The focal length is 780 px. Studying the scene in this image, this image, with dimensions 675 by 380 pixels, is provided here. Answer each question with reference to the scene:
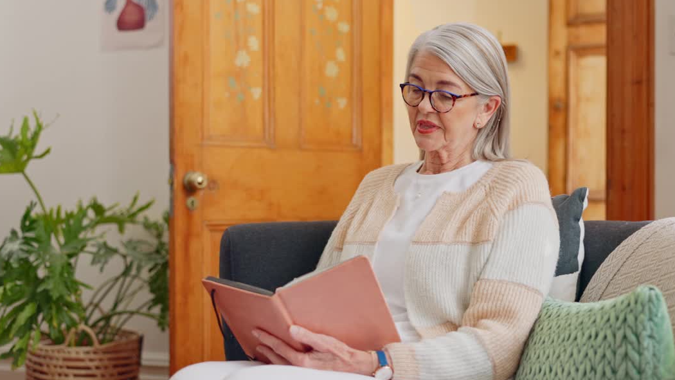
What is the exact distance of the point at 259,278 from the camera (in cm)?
179

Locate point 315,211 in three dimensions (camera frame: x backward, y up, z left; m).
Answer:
(-2.83, -0.08, 0.08)

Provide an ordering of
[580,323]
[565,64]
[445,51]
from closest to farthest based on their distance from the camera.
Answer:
[580,323], [445,51], [565,64]

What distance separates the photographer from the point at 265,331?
1.40 m

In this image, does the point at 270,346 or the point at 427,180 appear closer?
the point at 270,346

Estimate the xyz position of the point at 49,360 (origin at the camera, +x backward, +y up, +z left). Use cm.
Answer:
(-264, -57, 97)

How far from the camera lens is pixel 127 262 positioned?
331 centimetres

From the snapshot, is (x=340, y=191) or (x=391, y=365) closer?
(x=391, y=365)

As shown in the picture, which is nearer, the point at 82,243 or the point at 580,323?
the point at 580,323

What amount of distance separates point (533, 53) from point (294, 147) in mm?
2699

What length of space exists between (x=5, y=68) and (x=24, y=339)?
4.62 feet

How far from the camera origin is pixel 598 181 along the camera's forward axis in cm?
453

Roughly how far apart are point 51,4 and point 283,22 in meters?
1.18

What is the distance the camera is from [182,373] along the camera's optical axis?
4.49 ft

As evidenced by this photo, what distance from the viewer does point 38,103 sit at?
134 inches

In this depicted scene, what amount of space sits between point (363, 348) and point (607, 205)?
1.66m

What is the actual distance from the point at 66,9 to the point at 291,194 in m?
1.39

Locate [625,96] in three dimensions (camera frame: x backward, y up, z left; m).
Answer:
(-2.70, 0.33, -1.01)

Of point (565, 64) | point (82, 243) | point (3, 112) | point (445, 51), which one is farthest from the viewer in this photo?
point (565, 64)

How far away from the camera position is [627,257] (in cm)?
140

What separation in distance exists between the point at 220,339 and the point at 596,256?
1457 millimetres

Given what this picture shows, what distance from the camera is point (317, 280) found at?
49.1 inches

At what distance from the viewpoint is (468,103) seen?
163cm
